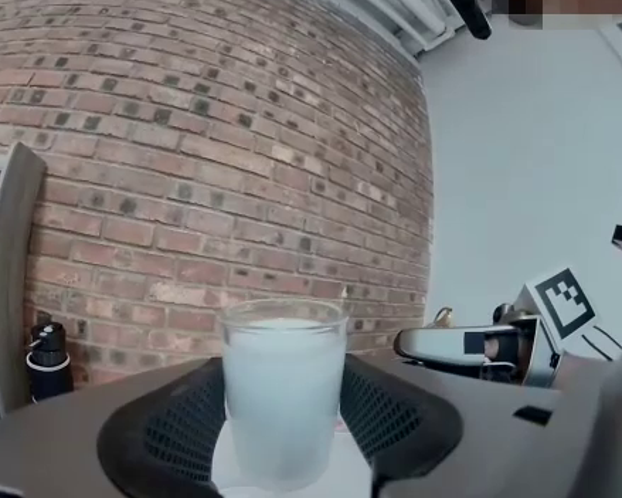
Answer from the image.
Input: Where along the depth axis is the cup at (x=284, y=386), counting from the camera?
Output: Approximately 2.8 in.
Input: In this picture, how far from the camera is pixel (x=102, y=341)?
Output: I'd estimate 12.3 in.
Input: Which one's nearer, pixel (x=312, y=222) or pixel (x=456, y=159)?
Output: Going with pixel (x=312, y=222).
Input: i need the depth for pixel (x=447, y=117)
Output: Estimated at 40.3 in.
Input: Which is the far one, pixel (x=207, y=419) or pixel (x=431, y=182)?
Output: Pixel (x=431, y=182), I'd say.
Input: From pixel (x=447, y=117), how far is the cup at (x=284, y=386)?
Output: Straight line: 57.8 in.
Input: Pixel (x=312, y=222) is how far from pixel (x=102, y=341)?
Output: Close to 24.2 in.
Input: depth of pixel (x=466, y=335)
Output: I'd estimate 5.9 in.
